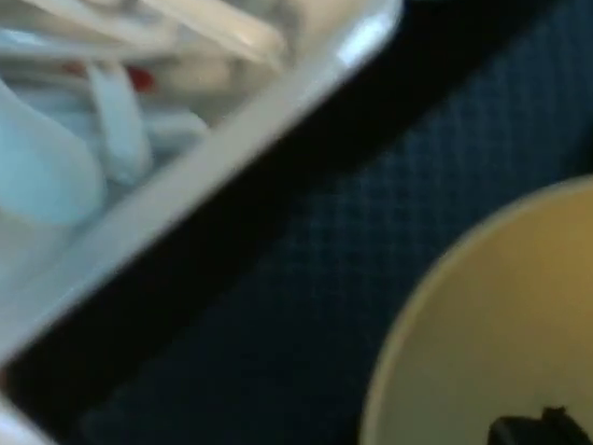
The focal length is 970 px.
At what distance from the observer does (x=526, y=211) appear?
33.6 centimetres

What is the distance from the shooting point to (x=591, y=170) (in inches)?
17.22

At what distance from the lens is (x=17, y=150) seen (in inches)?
13.32

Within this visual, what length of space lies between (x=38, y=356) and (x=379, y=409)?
0.14 metres

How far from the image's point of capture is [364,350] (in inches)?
15.08

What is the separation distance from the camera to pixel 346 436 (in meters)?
0.37

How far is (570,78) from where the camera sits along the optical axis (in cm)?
45.7

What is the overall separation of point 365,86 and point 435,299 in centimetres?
14.6

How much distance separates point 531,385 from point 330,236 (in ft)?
0.32

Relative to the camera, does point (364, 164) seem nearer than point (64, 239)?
No

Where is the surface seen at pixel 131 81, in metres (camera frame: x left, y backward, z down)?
(0.064, -0.376, -0.055)

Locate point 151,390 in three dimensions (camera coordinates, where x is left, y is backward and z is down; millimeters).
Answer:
(55, -361, 63)

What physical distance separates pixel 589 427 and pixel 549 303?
0.06 metres

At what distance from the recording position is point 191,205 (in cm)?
30.2

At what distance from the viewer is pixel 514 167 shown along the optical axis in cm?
43.2

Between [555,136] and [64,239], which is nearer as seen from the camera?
[64,239]

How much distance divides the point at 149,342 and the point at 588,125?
222mm

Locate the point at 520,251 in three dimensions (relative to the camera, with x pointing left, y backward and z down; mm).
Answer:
(-78, -342, 10)

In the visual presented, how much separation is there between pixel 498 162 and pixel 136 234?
197mm

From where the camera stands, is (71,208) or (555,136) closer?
(71,208)

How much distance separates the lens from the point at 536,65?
1.499 feet
